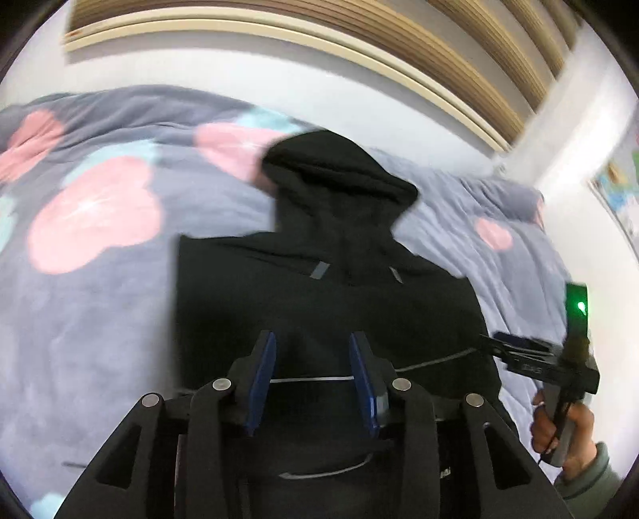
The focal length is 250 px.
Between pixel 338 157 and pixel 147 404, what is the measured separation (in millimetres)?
430

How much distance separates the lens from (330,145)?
1.346ft

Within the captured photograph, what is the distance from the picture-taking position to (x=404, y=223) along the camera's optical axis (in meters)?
0.497

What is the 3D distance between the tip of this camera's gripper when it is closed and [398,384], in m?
0.060

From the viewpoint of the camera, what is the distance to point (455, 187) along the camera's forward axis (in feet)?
2.050

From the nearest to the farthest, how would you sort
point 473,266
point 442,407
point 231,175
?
point 442,407 < point 231,175 < point 473,266

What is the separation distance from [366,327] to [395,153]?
1.898 feet

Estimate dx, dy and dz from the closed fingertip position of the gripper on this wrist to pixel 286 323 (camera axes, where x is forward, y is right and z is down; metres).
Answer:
(0.125, -0.029, 0.019)

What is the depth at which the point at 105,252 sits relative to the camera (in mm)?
236

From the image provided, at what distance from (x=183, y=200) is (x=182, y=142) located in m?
0.161

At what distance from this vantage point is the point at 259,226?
1.168 ft

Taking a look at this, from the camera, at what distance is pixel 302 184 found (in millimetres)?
377

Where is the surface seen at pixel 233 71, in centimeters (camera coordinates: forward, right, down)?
(39.5, -18.0, -44.6)

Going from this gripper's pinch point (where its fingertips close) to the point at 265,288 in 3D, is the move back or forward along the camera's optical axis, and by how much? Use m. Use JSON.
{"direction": "forward", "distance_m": 0.141}

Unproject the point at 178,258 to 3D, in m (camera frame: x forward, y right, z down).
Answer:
(0.237, -0.145, -0.014)

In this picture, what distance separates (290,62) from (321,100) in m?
0.125

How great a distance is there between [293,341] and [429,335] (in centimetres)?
18.9

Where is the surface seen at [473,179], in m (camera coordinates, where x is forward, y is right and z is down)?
(0.662, 0.531, -0.308)

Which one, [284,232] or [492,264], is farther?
[492,264]

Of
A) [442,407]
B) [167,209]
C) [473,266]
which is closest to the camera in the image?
[442,407]

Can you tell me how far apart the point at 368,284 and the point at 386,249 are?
83mm

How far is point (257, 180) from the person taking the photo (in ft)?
1.312

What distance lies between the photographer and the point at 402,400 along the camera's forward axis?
0.072 meters

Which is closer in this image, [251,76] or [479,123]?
[251,76]

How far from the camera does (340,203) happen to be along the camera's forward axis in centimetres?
41.2

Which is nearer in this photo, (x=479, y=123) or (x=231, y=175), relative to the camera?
(x=231, y=175)

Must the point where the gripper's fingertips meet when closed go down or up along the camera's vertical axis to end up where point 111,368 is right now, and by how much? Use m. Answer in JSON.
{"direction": "down", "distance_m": 0.069}
